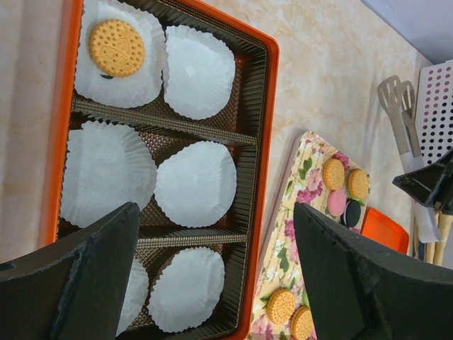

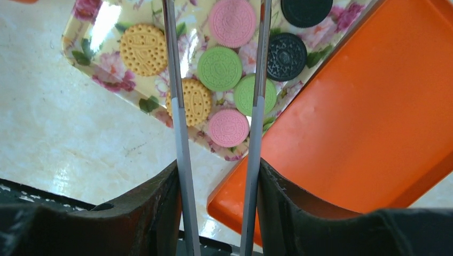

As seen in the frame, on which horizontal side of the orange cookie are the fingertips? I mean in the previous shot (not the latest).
left
